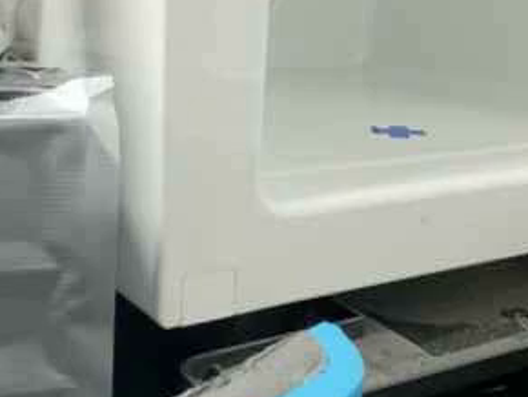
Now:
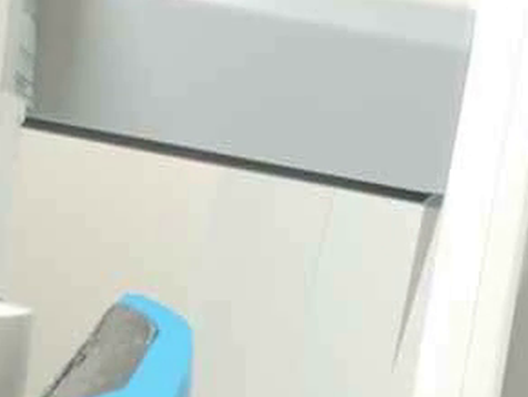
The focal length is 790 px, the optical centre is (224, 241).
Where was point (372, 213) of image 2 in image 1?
out of view
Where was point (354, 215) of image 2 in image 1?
out of view
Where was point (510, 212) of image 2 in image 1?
out of view
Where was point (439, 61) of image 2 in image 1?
out of view
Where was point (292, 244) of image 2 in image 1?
out of view
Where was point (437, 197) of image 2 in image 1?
out of view
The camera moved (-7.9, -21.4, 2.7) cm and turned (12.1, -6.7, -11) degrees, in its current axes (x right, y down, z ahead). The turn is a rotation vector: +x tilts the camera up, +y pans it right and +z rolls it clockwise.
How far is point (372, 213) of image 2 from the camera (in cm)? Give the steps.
Match in image 1: out of view, so can't triangulate
Depth ≈ 31.8 cm
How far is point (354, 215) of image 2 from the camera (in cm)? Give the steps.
Match in image 1: out of view, so can't triangulate
Depth ≈ 33.1 cm
